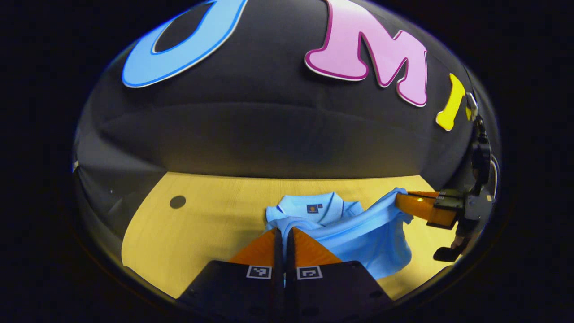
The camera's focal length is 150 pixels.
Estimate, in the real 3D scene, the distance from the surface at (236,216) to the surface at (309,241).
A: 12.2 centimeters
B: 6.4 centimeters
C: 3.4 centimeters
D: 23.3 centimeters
D

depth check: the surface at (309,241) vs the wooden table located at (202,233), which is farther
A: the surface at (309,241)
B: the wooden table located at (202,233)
B

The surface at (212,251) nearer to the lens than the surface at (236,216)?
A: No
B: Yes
B

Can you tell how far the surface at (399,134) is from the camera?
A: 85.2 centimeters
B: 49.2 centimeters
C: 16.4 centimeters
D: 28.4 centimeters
D

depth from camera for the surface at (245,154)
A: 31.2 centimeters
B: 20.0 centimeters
A

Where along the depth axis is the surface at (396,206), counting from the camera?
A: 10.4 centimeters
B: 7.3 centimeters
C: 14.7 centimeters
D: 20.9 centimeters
C

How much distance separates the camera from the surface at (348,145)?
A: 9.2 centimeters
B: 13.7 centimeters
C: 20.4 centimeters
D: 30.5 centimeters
D

